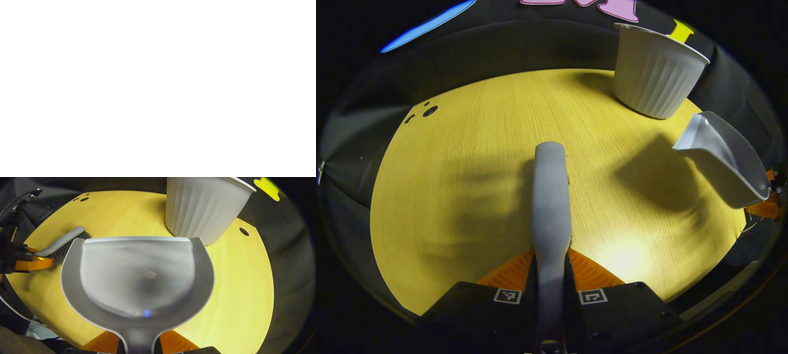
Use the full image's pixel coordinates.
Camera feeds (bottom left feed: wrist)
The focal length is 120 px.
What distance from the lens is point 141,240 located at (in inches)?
6.53

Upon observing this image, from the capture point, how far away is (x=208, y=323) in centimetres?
20.1

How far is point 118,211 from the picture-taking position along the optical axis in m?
0.375

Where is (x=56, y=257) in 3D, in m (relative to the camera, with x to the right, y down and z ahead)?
(-0.245, -0.029, 0.208)

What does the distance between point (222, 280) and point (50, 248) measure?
0.430 meters

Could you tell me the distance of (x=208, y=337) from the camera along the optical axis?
0.183 meters

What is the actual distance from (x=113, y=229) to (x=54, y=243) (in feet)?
0.579

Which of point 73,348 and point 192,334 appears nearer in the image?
point 73,348

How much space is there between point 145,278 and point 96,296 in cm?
7.4

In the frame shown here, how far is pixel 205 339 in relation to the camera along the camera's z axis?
0.180m

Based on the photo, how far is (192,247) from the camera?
0.183 m

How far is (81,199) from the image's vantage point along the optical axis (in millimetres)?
471

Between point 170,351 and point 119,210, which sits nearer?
point 170,351

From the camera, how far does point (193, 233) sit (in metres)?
0.260

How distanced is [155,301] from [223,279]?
0.199 metres

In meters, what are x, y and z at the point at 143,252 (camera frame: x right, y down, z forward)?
(-0.020, -0.021, 0.170)

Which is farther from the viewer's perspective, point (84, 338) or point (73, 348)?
point (84, 338)
